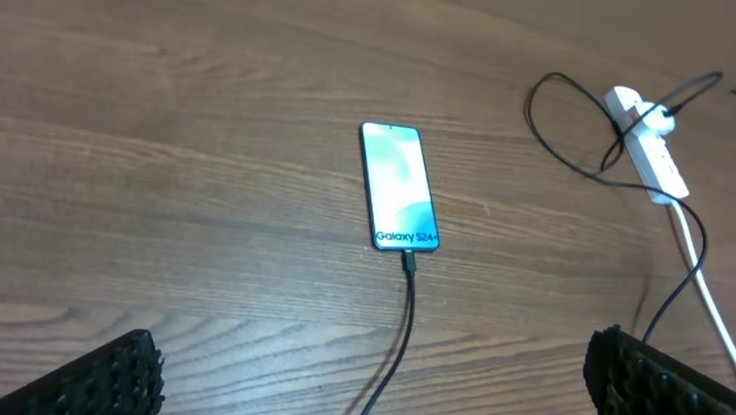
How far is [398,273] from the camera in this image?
437mm

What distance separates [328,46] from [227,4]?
13.3 cm

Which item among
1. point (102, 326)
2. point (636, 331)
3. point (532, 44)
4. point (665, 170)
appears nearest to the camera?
point (102, 326)

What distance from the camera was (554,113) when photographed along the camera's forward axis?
0.655 meters

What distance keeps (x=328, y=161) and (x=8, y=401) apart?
1.350 feet

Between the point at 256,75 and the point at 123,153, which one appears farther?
the point at 256,75

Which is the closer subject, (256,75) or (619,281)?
(256,75)

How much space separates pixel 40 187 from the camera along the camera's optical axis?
35.4 cm

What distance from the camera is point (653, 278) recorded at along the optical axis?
56.8 cm

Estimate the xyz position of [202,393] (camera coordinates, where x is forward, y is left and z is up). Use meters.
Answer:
(0.330, 0.129, -0.144)

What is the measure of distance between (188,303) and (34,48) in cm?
29.8

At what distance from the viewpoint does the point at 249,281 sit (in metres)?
0.381

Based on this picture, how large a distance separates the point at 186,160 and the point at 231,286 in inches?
5.24

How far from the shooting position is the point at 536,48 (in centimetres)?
72.1

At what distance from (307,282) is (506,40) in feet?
1.763

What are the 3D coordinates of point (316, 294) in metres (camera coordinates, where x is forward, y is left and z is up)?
(0.397, 0.048, -0.080)

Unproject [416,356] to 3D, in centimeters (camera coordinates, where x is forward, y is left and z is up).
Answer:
(40.5, -4.6, -14.0)

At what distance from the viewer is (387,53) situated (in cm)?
58.2

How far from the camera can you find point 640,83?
792mm

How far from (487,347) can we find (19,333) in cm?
40.0

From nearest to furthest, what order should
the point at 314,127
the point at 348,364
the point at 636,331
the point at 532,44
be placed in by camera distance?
the point at 348,364 < the point at 314,127 < the point at 636,331 < the point at 532,44

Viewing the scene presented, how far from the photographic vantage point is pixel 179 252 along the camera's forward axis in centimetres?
37.1

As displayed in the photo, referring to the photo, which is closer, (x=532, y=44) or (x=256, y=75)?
(x=256, y=75)
